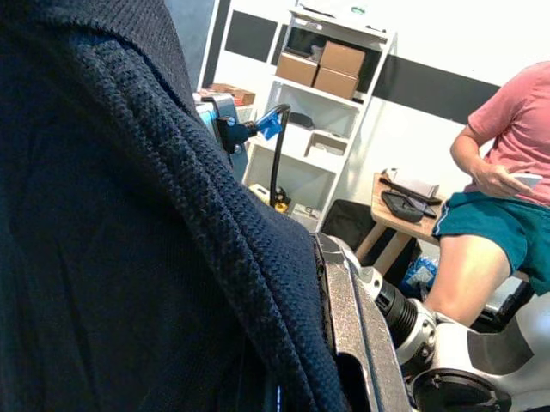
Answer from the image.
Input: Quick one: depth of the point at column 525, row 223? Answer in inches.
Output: 38.7 inches.
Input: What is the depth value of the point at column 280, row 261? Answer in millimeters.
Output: 65 millimeters.
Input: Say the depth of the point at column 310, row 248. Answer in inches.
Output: 3.3 inches.
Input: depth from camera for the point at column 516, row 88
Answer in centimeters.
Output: 103.4 centimeters.
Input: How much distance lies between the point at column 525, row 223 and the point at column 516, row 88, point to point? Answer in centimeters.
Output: 39.6 centimeters.
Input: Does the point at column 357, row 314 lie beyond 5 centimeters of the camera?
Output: Yes.
